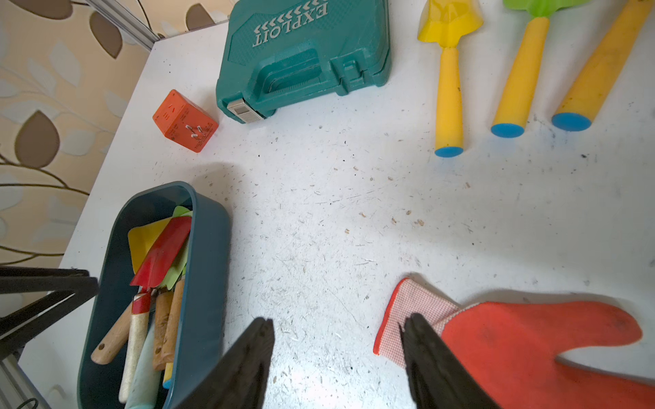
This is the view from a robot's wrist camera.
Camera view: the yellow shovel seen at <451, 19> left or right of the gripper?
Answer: right
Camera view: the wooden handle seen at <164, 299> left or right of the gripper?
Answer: left
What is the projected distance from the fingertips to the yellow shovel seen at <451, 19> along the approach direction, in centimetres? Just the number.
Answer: 23.5
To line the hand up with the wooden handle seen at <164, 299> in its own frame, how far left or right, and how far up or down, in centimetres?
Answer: left: 21.0 / down: 14.1
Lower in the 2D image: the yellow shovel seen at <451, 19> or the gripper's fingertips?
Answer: The gripper's fingertips.
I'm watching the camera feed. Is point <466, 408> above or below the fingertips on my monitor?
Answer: Below.
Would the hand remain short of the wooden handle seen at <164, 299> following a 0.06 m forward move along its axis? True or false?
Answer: True.
